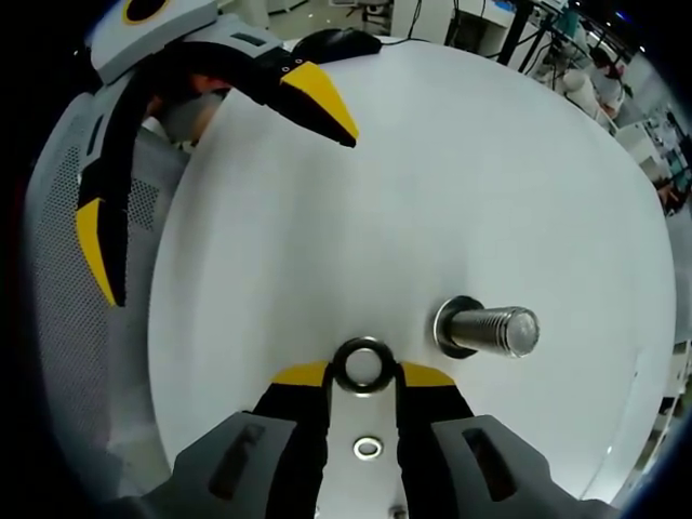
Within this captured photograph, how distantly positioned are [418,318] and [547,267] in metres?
0.116

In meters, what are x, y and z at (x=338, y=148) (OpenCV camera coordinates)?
(-0.011, -0.086, 0.154)

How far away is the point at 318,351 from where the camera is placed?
124 millimetres

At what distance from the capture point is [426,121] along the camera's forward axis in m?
0.159

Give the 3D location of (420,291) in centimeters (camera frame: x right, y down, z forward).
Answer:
(3.9, 1.5, 13.0)

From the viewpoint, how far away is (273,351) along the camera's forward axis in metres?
0.125

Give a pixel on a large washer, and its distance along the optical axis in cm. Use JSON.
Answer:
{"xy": [364, 367], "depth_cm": 12.1}

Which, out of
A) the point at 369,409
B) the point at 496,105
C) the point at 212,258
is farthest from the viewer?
the point at 496,105

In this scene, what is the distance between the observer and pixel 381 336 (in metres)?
0.125

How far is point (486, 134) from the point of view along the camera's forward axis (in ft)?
0.515

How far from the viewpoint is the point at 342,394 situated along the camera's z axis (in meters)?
0.118

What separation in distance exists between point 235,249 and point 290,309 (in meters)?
0.057

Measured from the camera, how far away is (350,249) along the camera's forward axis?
137 millimetres

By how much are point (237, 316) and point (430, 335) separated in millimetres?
119

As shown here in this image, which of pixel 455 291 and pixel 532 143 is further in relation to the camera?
pixel 532 143

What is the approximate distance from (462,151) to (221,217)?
0.627ft

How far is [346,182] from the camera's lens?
0.147 m

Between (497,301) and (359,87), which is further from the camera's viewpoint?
(359,87)
